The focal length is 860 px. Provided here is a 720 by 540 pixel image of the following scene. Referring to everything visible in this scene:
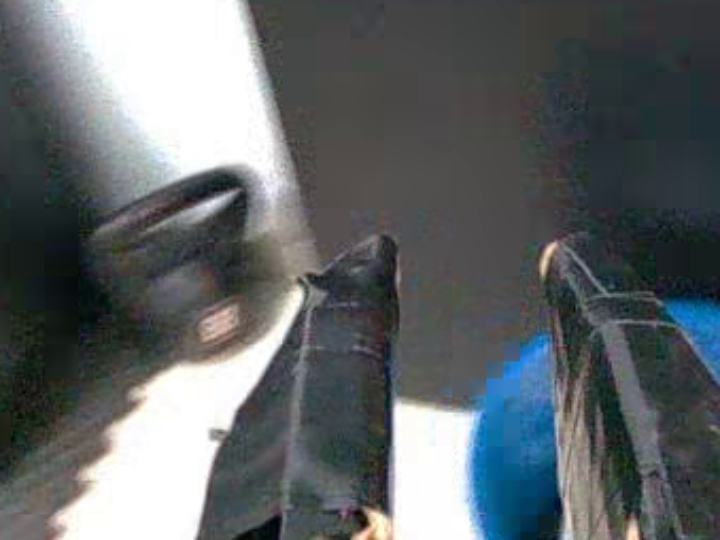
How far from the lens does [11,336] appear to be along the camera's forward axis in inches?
37.52

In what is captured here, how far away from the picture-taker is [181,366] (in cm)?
96.5

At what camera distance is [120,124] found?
3.224 feet

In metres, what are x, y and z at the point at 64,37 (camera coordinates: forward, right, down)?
(0.898, -0.313, -0.246)

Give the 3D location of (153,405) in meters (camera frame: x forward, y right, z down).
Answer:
(0.941, -0.217, 0.140)

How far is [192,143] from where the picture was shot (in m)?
0.97

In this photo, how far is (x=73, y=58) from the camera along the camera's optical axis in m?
0.92

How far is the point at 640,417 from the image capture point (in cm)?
7.3

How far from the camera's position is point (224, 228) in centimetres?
95.6

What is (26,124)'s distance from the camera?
36.87 inches

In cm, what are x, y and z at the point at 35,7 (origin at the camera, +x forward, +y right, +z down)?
(88.0, -33.9, -27.3)

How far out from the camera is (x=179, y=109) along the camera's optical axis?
0.93 m
